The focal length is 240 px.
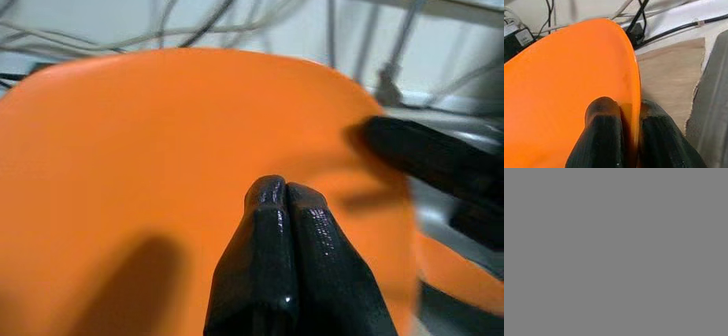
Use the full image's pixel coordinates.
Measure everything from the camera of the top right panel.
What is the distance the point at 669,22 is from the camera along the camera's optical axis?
0.421m

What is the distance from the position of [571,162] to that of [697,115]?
0.164 metres

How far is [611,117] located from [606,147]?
12 mm

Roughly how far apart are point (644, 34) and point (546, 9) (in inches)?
10.32

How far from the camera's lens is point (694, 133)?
0.618 ft

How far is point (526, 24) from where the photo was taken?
1.995ft

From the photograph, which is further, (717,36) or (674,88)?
(717,36)

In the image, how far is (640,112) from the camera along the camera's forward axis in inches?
3.20

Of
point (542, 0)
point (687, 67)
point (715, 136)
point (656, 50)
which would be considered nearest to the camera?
point (715, 136)

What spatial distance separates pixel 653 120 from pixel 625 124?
12 mm

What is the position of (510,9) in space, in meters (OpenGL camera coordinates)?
(-0.285, 0.201, -0.621)

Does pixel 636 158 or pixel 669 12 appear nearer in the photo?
pixel 636 158

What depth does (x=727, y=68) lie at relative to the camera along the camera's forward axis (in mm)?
253

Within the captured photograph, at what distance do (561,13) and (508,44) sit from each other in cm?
14.5

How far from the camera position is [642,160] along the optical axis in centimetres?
7.0

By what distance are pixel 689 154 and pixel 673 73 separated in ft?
0.733

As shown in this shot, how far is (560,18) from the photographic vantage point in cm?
54.3

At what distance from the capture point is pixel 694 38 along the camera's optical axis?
1.157ft

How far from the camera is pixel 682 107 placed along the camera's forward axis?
8.63 inches

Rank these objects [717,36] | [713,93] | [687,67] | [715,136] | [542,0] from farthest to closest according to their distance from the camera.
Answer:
[542,0] > [717,36] > [687,67] > [713,93] > [715,136]

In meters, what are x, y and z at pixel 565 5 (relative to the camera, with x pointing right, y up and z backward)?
(-0.113, 0.175, -0.515)

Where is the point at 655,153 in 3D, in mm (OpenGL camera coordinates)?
(11, -19, -65)

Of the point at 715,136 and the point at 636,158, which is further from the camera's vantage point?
the point at 715,136
